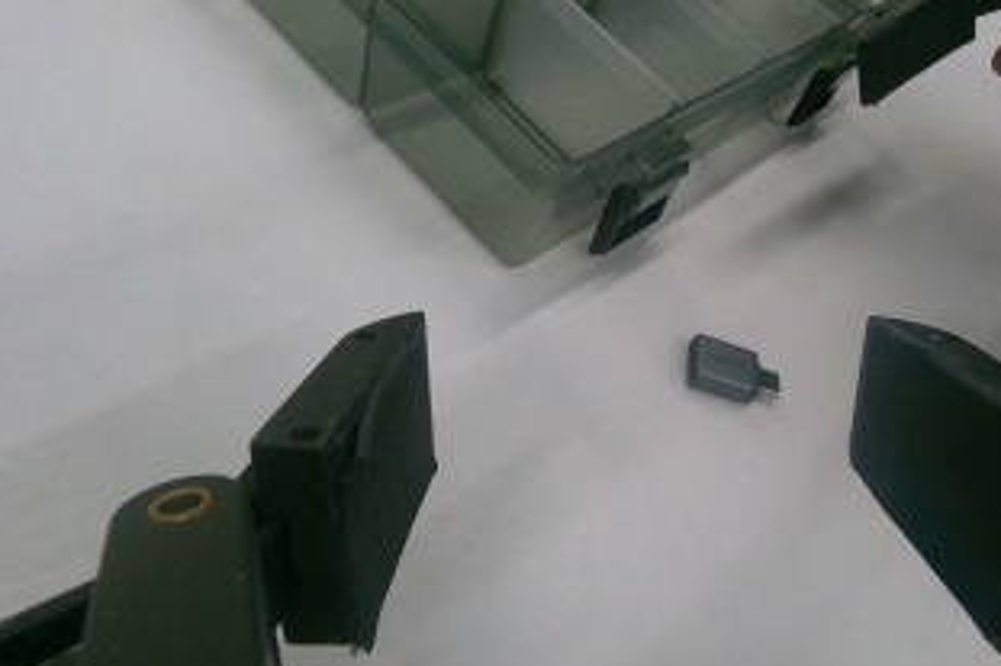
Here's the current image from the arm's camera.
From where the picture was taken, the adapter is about nineteen centimetres away.
